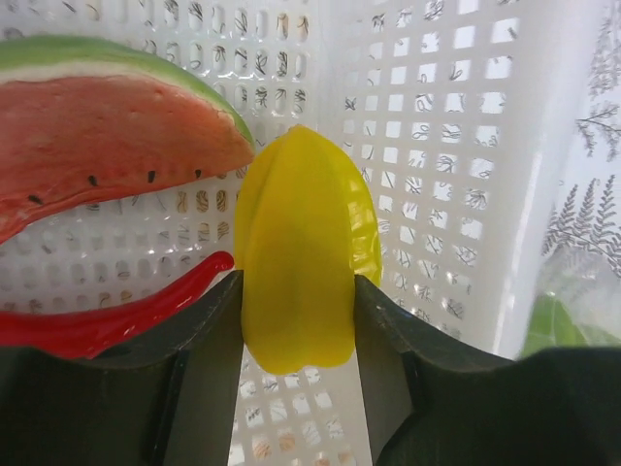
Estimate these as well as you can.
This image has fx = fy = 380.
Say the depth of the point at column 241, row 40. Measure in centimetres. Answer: About 16.9 centimetres from the camera.
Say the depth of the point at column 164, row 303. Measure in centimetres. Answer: About 17.6 centimetres from the camera.
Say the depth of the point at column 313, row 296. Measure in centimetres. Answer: About 13.1 centimetres from the camera.
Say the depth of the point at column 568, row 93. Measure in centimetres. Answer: About 10.8 centimetres from the camera.
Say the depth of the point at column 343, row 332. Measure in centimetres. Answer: About 13.4 centimetres from the camera.
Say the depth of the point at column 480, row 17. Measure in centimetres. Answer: About 12.0 centimetres from the camera.
